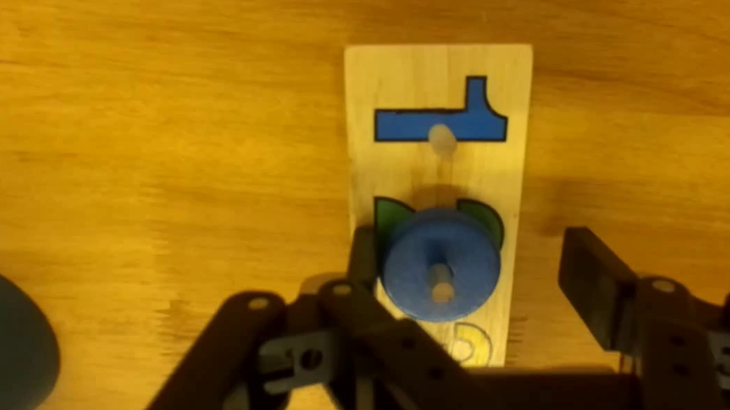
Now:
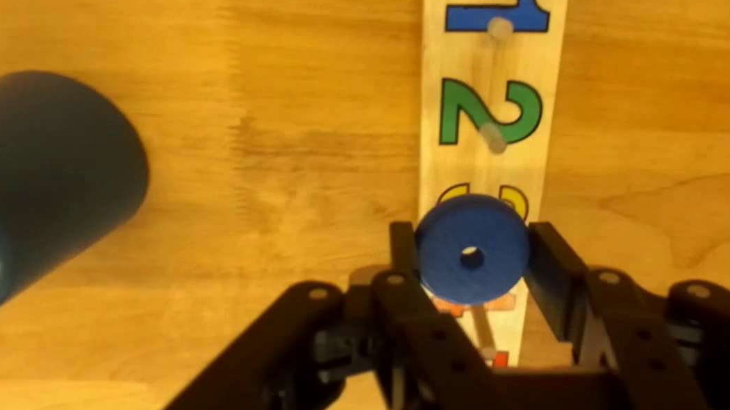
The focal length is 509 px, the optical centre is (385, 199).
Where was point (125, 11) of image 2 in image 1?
[30, 187]
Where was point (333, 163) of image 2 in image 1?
hidden
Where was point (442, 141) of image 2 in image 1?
hidden
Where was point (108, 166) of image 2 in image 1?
out of view
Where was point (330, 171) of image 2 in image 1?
hidden
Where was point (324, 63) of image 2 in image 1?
[270, 244]
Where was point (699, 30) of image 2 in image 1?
[709, 213]
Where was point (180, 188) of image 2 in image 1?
[99, 375]
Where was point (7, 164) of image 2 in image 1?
out of view
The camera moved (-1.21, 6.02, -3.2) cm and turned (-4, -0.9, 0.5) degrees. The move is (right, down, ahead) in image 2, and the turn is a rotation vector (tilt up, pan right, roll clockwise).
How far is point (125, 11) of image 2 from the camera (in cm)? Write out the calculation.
Match in image 1: (30, 187)
Lens distortion: small
Corrected for the turn = (30, 187) rotated by (4, 0.9, -0.5) degrees = (40, 155)
Disparity in y = 155 - 11 = 144 px
Pixels from centre = 155 - 199 = -44 px
Depth = (focal length * move down - pixels from centre * move ahead) / disparity = (509 * 6.02 - (-44) * (-3.2)) / 144 = (3064.18 - 140.8) / 144 = 2923.38 / 144 = 20.3 cm
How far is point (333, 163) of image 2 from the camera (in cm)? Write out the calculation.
Match in image 1: hidden, so can't triangulate
Depth by eye: about 23.0 cm
